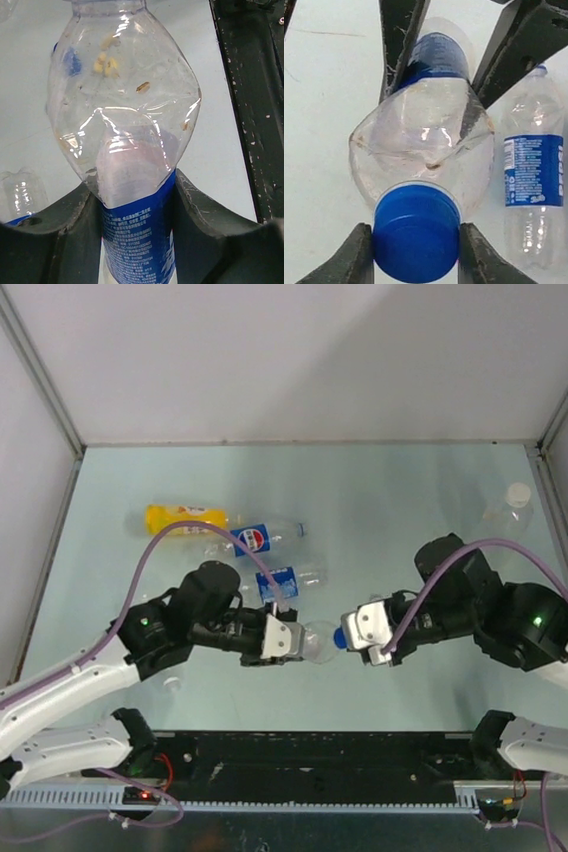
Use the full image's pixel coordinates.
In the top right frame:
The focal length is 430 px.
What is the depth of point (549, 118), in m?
0.459
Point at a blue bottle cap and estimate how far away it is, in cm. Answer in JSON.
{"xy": [417, 233], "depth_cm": 12.9}
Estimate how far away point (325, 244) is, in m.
0.402
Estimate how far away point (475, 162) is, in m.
0.175
